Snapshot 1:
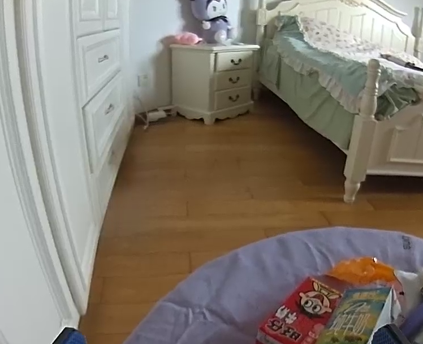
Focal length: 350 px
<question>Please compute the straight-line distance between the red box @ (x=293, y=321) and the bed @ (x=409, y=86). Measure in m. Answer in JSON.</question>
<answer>{"value_m": 1.51}</answer>
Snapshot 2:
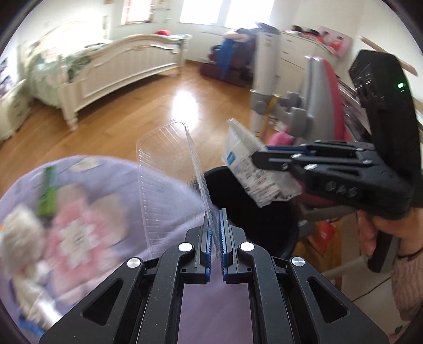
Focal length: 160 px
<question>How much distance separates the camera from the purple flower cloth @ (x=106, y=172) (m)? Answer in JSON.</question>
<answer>{"value_m": 0.20}</answer>
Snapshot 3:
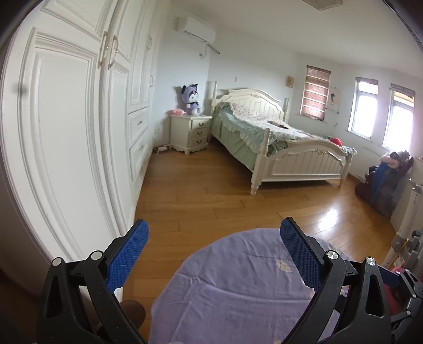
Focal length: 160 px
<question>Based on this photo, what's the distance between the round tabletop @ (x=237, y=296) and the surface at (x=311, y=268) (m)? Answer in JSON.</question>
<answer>{"value_m": 0.26}</answer>
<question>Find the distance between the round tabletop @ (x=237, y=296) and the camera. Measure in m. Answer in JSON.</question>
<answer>{"value_m": 0.25}</answer>
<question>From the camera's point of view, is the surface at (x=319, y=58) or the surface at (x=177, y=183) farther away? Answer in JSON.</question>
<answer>{"value": "surface at (x=319, y=58)"}</answer>
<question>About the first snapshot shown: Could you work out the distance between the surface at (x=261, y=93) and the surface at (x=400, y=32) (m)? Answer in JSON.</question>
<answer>{"value_m": 1.75}</answer>
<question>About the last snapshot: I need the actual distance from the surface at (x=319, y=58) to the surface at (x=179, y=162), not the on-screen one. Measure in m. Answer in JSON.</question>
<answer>{"value_m": 4.12}</answer>
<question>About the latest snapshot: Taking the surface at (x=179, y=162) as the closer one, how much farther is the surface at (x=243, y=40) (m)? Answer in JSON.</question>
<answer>{"value_m": 0.35}</answer>
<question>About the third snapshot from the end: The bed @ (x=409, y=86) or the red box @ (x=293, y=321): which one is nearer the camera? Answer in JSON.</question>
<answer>{"value": "red box"}</answer>
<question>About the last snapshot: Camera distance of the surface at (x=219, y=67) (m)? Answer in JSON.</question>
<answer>{"value_m": 2.75}</answer>
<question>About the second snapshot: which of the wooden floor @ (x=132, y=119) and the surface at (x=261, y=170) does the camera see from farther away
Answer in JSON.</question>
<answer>{"value": "wooden floor @ (x=132, y=119)"}</answer>
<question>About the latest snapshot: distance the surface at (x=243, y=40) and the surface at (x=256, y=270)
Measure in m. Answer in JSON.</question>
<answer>{"value_m": 3.83}</answer>
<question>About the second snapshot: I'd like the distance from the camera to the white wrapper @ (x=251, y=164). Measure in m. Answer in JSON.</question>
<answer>{"value_m": 0.17}</answer>
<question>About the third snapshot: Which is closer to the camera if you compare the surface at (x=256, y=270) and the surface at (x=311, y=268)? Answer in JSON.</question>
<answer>{"value": "surface at (x=311, y=268)"}</answer>
